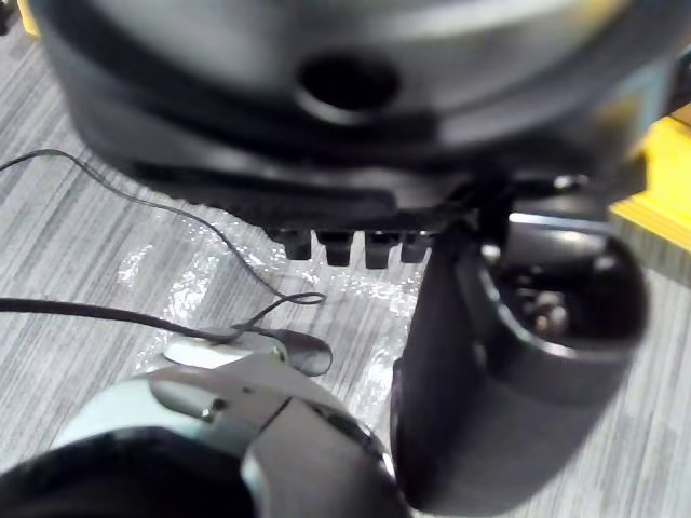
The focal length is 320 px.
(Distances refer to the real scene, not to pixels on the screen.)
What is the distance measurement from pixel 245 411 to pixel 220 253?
2.004 ft

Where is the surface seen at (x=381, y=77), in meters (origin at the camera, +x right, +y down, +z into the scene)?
(0.003, -0.025, 0.040)

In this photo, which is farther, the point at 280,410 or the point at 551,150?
the point at 280,410

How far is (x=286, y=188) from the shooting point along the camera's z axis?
0.165 feet

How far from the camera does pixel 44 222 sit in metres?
0.629

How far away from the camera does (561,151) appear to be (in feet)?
0.146

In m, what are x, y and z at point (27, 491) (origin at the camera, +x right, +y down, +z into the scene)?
(-0.071, 0.046, 0.066)

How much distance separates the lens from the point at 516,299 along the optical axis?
4.7 centimetres

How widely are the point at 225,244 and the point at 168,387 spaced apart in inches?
23.50

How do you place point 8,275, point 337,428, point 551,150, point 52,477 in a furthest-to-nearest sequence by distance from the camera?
point 8,275 → point 337,428 → point 52,477 → point 551,150

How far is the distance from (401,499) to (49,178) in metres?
0.878

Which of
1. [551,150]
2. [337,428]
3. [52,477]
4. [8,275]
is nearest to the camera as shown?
[551,150]

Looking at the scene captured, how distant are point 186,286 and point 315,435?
63.9 cm

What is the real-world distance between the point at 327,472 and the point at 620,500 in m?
0.905

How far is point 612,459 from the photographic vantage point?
66.7 centimetres

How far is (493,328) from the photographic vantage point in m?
0.046

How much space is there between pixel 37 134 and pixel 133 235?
29.5 cm

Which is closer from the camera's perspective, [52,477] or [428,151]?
[428,151]

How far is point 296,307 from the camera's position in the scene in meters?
0.646

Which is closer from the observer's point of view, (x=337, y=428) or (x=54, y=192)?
(x=337, y=428)

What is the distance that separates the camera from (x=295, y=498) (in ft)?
0.235

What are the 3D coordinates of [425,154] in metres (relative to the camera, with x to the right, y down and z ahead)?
(0.009, -0.017, 0.045)

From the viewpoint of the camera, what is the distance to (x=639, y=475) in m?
0.673
